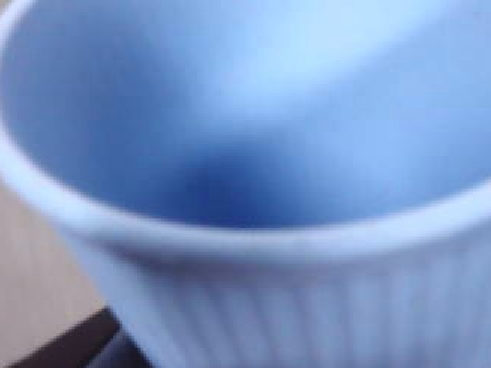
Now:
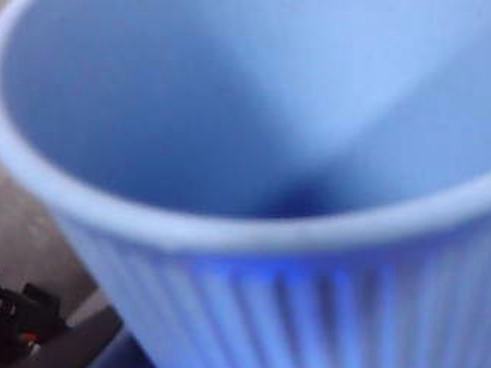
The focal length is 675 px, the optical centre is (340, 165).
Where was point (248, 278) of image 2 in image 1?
moved
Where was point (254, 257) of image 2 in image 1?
moved
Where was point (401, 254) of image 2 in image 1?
moved
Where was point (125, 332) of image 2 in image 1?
on the gripper
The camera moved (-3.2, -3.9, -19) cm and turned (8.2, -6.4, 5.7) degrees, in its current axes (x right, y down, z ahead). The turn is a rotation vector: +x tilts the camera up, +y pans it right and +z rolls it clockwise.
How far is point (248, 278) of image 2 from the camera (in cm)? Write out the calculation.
Match in image 1: it moved, so can't triangulate
Depth by eye: about 6.1 cm
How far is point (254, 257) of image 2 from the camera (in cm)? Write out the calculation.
Match in image 1: it moved, so can't triangulate
Depth by eye: about 5.8 cm
